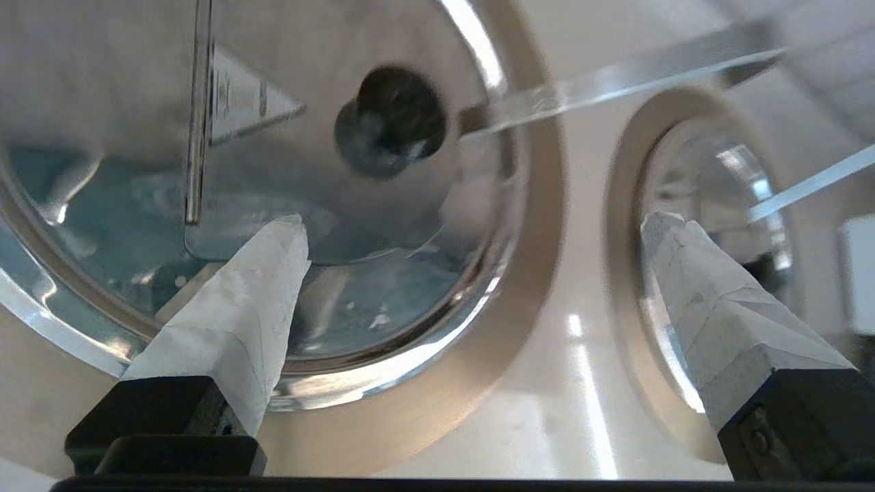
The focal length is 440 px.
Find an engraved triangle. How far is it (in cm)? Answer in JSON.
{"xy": [246, 102], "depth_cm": 19.7}
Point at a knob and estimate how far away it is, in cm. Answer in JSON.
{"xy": [393, 120], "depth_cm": 19.8}
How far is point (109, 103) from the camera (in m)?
0.169
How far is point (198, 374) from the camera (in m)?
0.077
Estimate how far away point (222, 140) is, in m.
0.190
